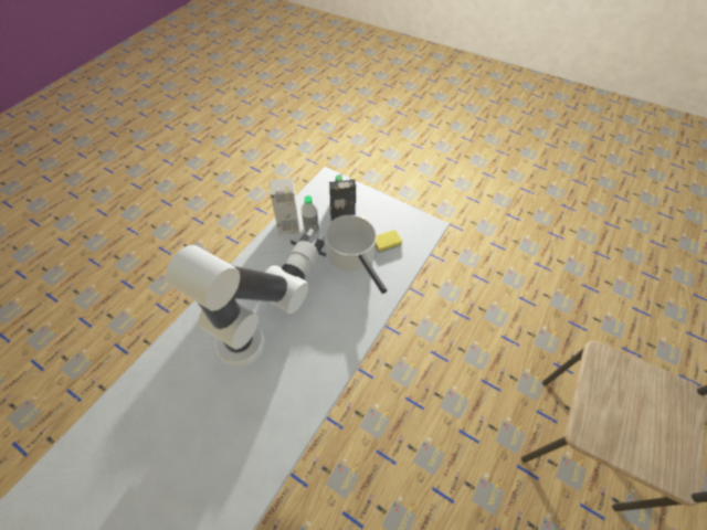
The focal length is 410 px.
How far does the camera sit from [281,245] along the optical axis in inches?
56.24

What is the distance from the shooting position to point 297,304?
4.040ft

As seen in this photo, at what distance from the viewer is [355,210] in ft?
4.82

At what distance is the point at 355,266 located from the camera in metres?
1.35

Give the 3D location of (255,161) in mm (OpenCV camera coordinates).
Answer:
(-672, -709, 2785)

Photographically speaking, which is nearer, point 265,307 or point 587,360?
point 265,307

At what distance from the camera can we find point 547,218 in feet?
8.34

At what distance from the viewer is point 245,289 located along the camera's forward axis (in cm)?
98.8

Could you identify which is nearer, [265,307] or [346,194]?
[265,307]

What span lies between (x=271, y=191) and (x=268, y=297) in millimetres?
375

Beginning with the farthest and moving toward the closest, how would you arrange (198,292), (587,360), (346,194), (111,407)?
(587,360) → (346,194) → (111,407) → (198,292)

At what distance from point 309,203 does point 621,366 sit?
4.274 ft

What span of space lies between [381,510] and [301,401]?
845 mm

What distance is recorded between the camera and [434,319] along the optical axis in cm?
213.1

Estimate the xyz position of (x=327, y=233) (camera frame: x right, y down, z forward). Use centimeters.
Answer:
(-8.8, -10.6, 136.9)

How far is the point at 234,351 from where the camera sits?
45.51 inches

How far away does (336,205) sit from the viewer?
1.43m

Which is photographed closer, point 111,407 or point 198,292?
point 198,292

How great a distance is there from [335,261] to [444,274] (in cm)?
110.3

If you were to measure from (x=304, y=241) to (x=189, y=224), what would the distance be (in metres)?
1.42

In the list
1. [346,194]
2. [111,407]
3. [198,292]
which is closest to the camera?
[198,292]

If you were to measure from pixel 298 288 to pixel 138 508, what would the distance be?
66.3cm

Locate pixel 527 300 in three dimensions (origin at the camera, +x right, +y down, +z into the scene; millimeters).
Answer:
(946, 195, 2204)
